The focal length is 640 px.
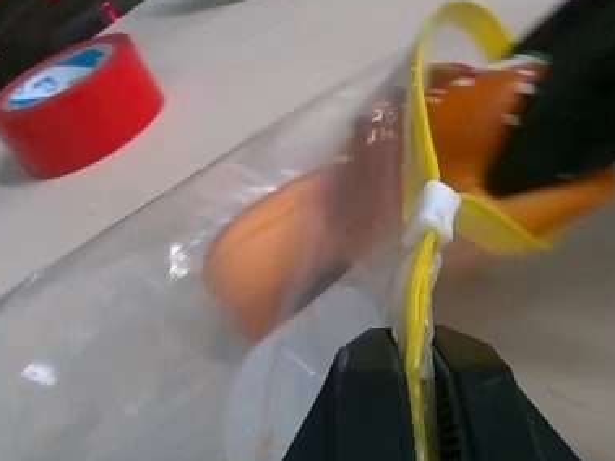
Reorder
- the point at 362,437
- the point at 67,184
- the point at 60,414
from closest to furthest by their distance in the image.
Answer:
the point at 362,437
the point at 60,414
the point at 67,184

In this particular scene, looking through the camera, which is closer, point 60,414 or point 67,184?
point 60,414

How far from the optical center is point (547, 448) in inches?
2.57

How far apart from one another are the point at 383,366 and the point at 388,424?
0.42 inches

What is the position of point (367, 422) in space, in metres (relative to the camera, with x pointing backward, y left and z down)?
(-0.068, -0.007, 0.021)

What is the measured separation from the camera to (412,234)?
9.3 centimetres

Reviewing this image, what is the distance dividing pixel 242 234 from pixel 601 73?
0.113m

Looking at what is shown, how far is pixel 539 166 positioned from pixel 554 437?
0.244 feet

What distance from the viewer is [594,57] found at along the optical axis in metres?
0.121

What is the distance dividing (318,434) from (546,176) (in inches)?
3.30

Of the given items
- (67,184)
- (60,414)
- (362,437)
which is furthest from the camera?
(67,184)

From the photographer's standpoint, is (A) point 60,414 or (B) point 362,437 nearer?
(B) point 362,437

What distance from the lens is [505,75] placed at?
0.431 ft

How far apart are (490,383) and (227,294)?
0.133m

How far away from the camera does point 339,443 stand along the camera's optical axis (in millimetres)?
65

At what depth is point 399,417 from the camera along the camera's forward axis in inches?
2.68

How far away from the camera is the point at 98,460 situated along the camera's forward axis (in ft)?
0.637

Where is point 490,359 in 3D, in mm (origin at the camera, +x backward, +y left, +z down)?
(-76, -23, 16)

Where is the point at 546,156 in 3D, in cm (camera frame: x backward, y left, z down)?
(-12.8, -4.8, -1.5)

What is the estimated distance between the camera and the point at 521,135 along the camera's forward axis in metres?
0.126

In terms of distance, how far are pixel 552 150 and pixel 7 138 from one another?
376 mm

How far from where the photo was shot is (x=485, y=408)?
0.225ft
